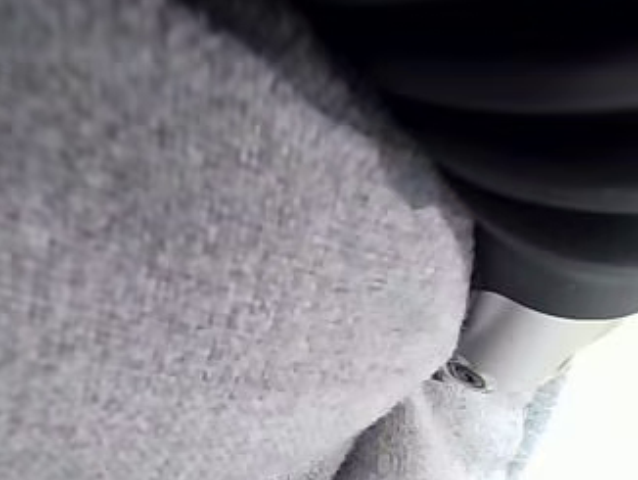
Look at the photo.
### Answer this for the image: the spot at pixel column 92, row 57 closer to the camera than the spot at pixel column 376, row 253?
yes

### The spot at pixel column 396, row 457 from the spot at pixel column 288, row 320, distance?
3.3 centimetres or so.

### Camera distance of the spot at pixel column 177, row 428?
That's 6.2 centimetres.

### Depth to the spot at pixel column 329, row 69, please.
Depth: 6.4 centimetres.

### From the camera, how far is the spot at pixel column 65, row 65?
4.9 centimetres or so.

